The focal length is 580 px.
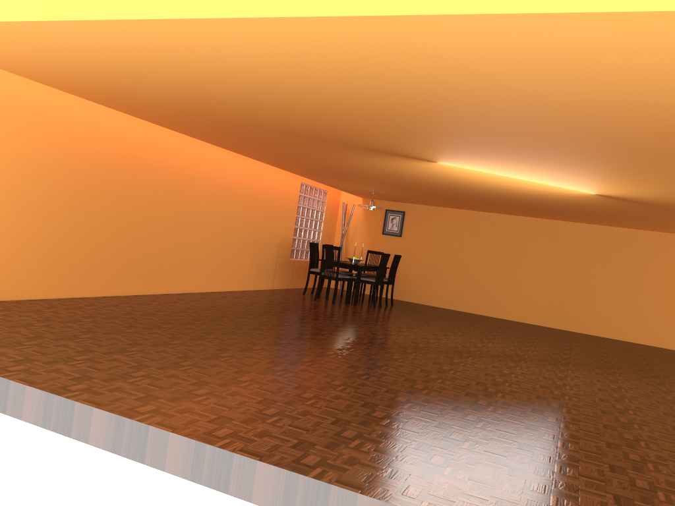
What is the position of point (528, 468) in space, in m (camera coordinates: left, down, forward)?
(-0.86, 0.96, 2.61)

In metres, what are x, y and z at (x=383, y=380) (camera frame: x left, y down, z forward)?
(-0.31, 0.85, 3.92)

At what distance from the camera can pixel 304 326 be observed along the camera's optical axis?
574cm

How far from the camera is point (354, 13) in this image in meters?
2.16

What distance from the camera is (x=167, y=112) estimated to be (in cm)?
479

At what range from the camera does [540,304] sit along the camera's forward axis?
942 cm

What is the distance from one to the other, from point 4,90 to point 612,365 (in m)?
6.18

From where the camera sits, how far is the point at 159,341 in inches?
161

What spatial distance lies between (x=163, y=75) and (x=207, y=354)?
1807 mm

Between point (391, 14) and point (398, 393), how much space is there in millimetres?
2302

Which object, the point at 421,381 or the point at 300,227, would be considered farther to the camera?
the point at 300,227

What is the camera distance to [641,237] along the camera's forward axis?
890 centimetres

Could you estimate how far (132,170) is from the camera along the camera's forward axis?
5.88 metres

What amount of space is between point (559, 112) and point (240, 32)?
169 cm

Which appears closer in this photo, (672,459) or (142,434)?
(142,434)

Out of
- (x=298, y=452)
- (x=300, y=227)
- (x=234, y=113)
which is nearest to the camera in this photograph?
(x=298, y=452)

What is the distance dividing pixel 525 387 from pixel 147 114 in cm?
379

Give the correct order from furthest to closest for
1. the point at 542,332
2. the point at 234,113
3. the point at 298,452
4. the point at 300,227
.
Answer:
the point at 300,227
the point at 542,332
the point at 234,113
the point at 298,452

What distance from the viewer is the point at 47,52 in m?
3.37

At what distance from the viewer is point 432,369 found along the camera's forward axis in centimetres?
454

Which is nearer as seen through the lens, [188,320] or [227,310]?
[188,320]

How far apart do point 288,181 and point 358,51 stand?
641cm

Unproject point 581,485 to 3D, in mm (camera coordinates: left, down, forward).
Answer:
(-1040, 992, 2490)
